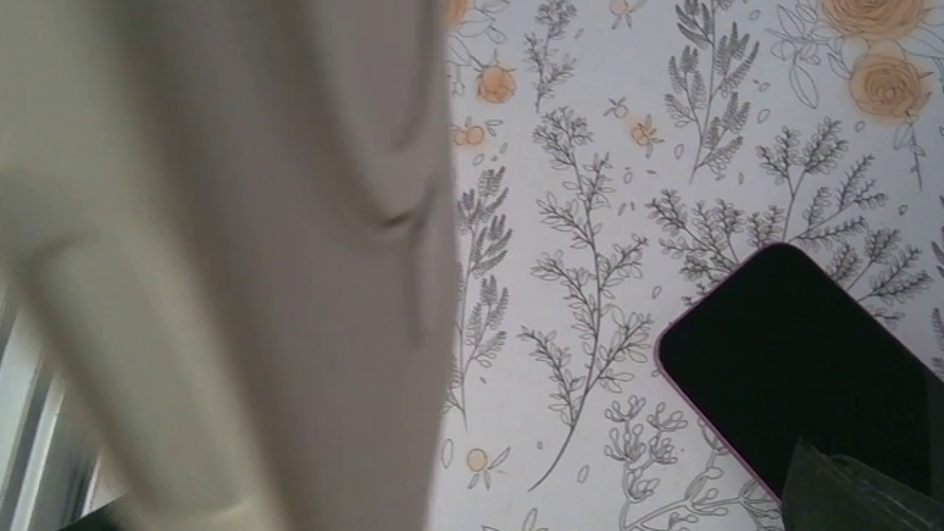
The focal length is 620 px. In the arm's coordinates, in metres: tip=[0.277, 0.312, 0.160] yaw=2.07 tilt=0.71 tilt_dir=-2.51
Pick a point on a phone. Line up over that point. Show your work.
Phone: pixel (783, 363)
Spot straight below the gripper: (566, 465)
Offset right in the picture ≈ 0.081 m
Offset up in the picture ≈ 0.036 m
Picture right, in the arm's axes = (cos(yaw), sin(yaw)) = (cos(2.07), sin(2.07)) = (-0.479, 0.878)
Picture up, in the arm's axes = (-sin(yaw), cos(yaw)) = (-0.878, -0.479)
Move = offset right × picture right + offset up × picture up = 0.081 × (-0.479, 0.878) + 0.036 × (-0.878, -0.479) = (-0.070, 0.054) m
Goal = tip + move = (0.277, 0.312) + (-0.070, 0.054) = (0.207, 0.366) m
Distance to move = √((-0.070)² + 0.054²) = 0.088 m
Lined up to begin with (within 0.02 m)? 0.088 ≥ 0.02, so no
